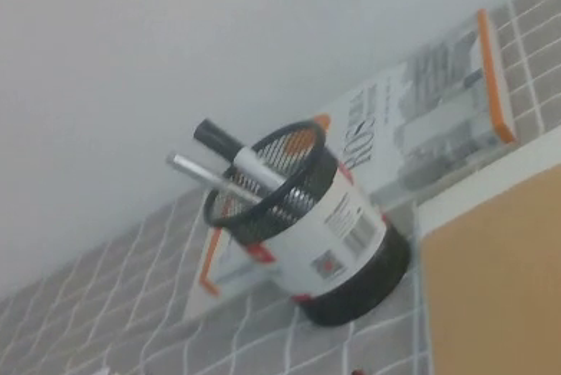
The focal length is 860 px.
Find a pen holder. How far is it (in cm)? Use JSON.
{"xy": [319, 237], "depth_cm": 49.5}
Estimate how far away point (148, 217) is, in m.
0.896
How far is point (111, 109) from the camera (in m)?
0.834
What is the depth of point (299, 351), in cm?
53.6
